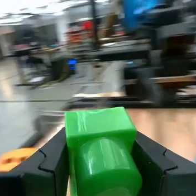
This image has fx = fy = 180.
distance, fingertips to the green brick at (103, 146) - 3.2 cm
